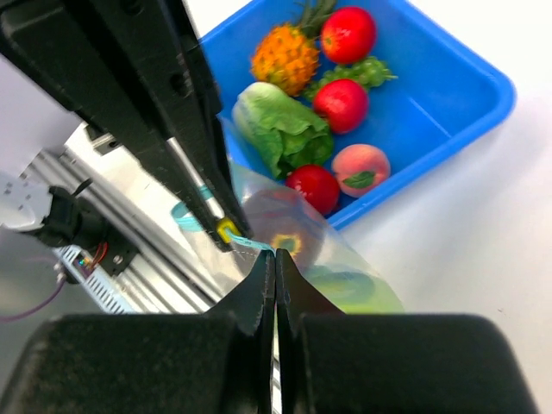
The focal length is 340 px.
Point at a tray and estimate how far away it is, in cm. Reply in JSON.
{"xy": [448, 86], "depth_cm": 43.5}
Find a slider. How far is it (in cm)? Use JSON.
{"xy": [227, 229], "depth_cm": 16.8}
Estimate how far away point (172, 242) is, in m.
0.586
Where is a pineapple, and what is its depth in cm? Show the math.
Position in the image: (286, 56)
Edges: (271, 29), (319, 51)
Size in the image = √((319 − 271)² + (51 − 29)²) = 53 px
Actual size ≈ 8.2 cm
Distance = focal length × actual size ÷ size in the image = 340 × 8.2 ÷ 53 = 52.6 cm
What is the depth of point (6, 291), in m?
0.671
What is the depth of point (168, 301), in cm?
55.0
